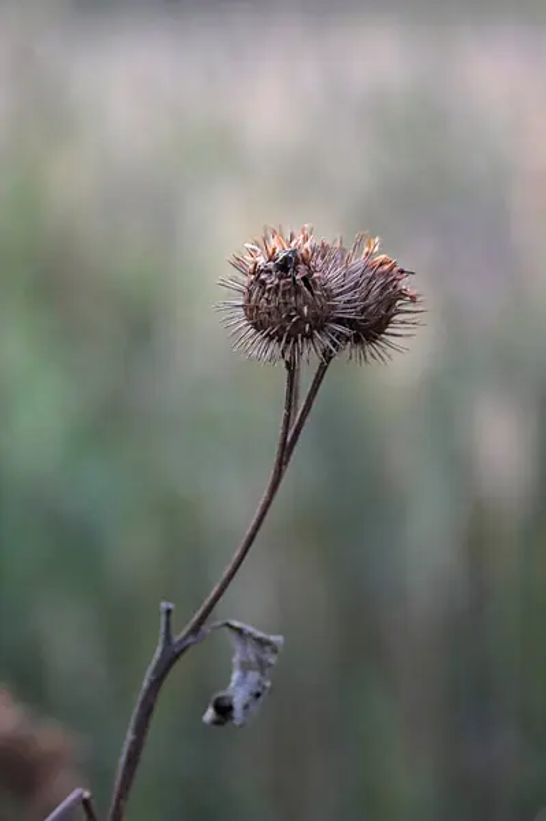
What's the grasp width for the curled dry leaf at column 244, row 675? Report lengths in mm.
9
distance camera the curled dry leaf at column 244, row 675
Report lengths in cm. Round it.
30
